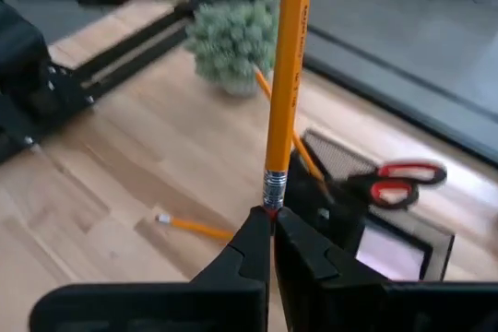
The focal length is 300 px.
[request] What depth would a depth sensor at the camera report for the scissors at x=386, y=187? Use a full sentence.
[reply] The scissors at x=386, y=187 lies at roughly 0.289 meters from the camera.
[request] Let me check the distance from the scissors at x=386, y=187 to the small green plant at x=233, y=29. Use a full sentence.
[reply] The distance separating the scissors at x=386, y=187 and the small green plant at x=233, y=29 is roughly 0.292 meters.
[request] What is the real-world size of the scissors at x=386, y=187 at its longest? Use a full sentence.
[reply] The physical length of the scissors at x=386, y=187 comes to roughly 0.090 meters.
